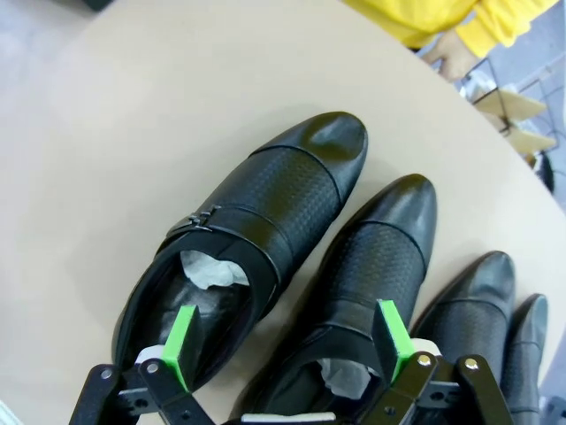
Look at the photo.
Q1. Can the camera see the widest shoe right now? Yes or no?
A1. Yes

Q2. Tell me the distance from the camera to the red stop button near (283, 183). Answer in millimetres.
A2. I can't spot any red stop button.

